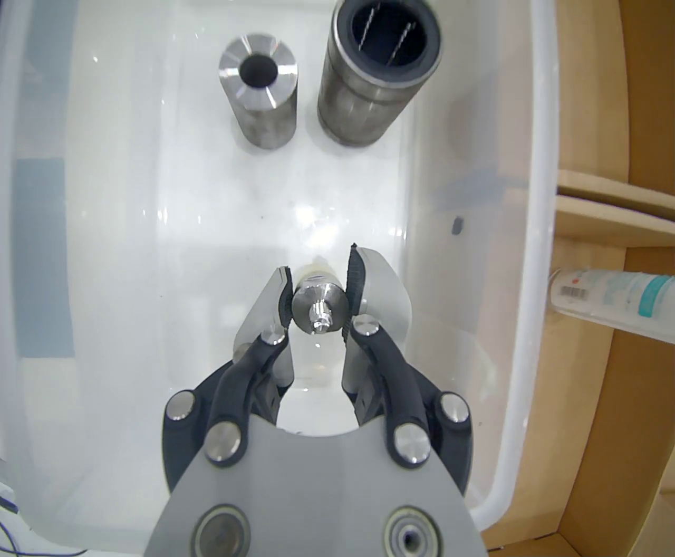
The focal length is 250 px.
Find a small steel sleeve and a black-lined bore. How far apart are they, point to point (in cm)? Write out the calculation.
Small steel sleeve: pixel (259, 101), depth ≈ 11.9 cm
Black-lined bore: pixel (377, 69), depth ≈ 10.5 cm
Difference across the image ≈ 5.5 cm
Depth difference = 11.9 - 10.5 = 1.4 cm
Total distance = √(difference across the image² + depth difference²) = √(5.5² + 1.4²) = 5.7 cm
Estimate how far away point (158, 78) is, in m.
0.156
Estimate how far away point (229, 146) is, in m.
0.167
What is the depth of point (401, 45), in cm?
11.9
